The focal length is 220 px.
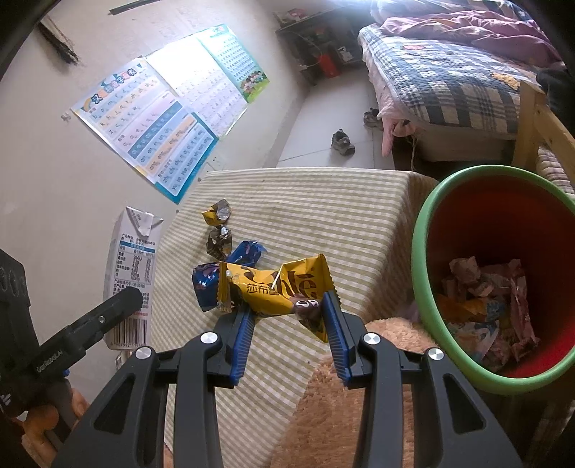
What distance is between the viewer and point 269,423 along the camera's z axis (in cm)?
18.1

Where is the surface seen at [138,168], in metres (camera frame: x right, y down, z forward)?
(-0.524, -0.263, 0.617)

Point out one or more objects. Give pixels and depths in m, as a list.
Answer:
- table [323, 209]: 0.302 m

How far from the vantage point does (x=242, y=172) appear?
0.48 metres

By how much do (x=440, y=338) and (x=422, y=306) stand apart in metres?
0.03

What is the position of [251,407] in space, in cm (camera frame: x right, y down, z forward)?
(-4.3, 18.9, 20.2)

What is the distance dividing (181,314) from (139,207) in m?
0.50

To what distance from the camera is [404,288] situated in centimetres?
24.8

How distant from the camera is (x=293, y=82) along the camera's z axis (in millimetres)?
1578

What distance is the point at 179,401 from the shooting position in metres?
0.05

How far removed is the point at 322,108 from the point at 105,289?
1.75 metres

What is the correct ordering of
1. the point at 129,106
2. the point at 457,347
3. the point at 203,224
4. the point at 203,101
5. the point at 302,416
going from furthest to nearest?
1. the point at 203,101
2. the point at 129,106
3. the point at 203,224
4. the point at 302,416
5. the point at 457,347

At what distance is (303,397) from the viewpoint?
0.16 metres

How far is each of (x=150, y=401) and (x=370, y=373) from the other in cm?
7.5

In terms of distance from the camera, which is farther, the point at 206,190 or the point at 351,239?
the point at 206,190

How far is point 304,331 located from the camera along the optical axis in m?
0.23

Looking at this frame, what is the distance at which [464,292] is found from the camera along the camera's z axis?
10.33 inches

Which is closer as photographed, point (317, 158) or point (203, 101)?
point (203, 101)
